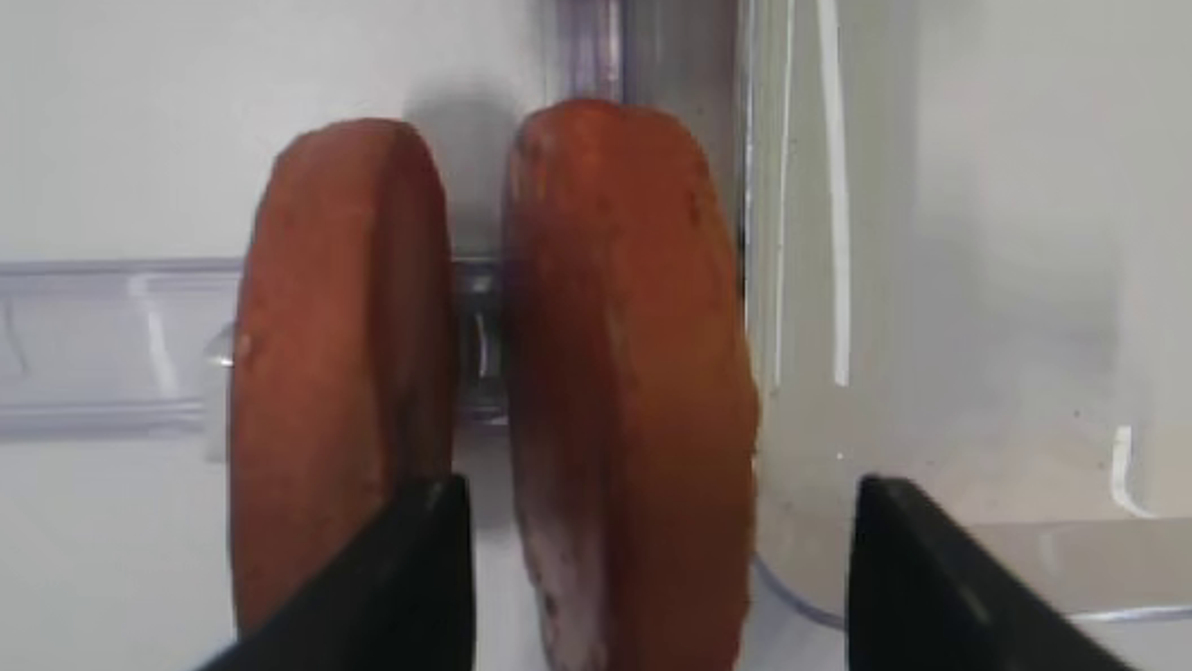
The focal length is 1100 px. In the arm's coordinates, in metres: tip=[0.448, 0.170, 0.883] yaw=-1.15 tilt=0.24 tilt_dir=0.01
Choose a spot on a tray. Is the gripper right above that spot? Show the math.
Tray: at (1017, 114)
Going straight down, the gripper lands at: (661, 504)
Gap right in the image ≈ 0.082 m
Gap up in the image ≈ 0.042 m
Image right, in the arm's axes = (cos(yaw), sin(yaw)) = (cos(-1.15), sin(-1.15)) = (0.408, -0.913)
Image up, in the arm's axes = (-sin(yaw), cos(yaw)) = (0.913, 0.408)
Move = gap right · image right + gap up · image up = 0.082 · (0.408, -0.913) + 0.042 · (0.913, 0.408) = (0.072, -0.058) m
New position = tip + move = (0.448, 0.170) + (0.072, -0.058) = (0.520, 0.112) m
Length of the move = √(0.072² + (-0.058)²) = 0.092 m
Lined up (within 0.02 m)? 0.092 ≥ 0.02, so no
